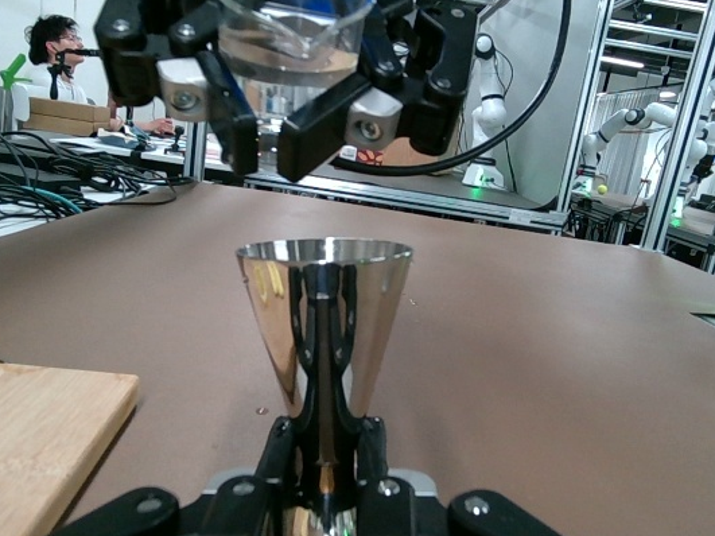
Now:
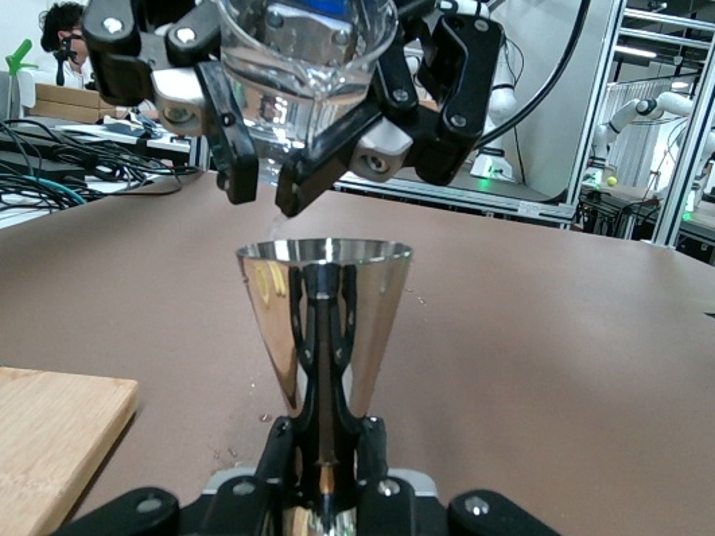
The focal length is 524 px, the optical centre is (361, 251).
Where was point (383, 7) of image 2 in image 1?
moved
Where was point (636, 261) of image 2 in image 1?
[625, 265]
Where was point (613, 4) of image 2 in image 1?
[598, 16]
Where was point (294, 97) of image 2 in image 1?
moved
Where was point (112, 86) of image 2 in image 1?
[121, 84]
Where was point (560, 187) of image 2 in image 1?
[551, 195]
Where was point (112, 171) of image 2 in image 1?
[107, 182]
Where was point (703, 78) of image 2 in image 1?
[686, 88]
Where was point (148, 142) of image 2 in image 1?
[142, 154]
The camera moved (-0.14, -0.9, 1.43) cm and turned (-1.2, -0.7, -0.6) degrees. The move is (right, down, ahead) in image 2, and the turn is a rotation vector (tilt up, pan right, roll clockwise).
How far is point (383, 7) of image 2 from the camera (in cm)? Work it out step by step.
Match in image 1: it moved, so can't triangulate
Depth ≈ 20.0 cm
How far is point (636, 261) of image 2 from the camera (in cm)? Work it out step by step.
Match in image 1: (625, 265)
Lens distortion: small
Corrected for the turn = (625, 265) rotated by (1.2, 0.7, 0.6) degrees = (633, 257)
Disparity in y = 257 - 261 = -4 px, too small to triangulate
Depth ≈ 104.3 cm
